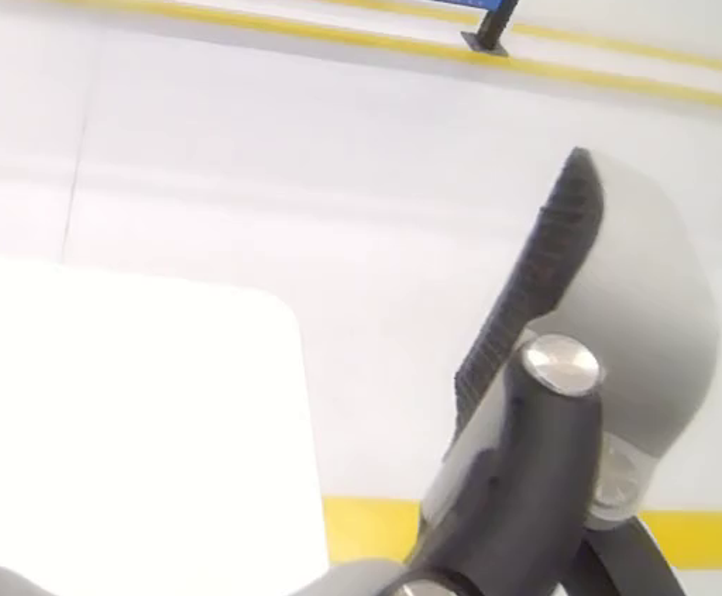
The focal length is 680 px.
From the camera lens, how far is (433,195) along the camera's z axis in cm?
169.3

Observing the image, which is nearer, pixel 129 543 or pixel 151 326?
pixel 129 543

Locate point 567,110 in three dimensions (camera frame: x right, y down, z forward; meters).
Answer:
(0.624, -0.570, 2.165)

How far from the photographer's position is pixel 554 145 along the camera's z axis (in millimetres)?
2017

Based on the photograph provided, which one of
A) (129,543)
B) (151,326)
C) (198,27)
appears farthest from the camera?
(198,27)

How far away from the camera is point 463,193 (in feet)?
5.70

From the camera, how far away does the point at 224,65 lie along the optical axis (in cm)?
175.6

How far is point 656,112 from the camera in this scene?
7.664 feet

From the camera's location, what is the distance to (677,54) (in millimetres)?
2680

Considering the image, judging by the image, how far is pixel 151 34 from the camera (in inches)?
68.66

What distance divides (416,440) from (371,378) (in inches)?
5.05

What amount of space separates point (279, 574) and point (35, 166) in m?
1.20

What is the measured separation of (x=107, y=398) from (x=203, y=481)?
0.07 m

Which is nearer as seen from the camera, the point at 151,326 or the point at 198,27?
the point at 151,326

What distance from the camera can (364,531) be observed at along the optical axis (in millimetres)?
1126

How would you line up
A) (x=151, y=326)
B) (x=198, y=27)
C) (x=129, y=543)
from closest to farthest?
(x=129, y=543)
(x=151, y=326)
(x=198, y=27)

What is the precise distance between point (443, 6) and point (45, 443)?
2.25 m

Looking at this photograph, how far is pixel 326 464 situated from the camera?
3.777 ft

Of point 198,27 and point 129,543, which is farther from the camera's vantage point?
point 198,27

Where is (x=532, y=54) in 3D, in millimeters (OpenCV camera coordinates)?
(584, -823, 2363)

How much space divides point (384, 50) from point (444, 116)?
1.050 feet

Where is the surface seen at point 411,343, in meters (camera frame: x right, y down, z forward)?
(0.091, 0.082, 1.376)

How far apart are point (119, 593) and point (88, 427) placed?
0.09 m
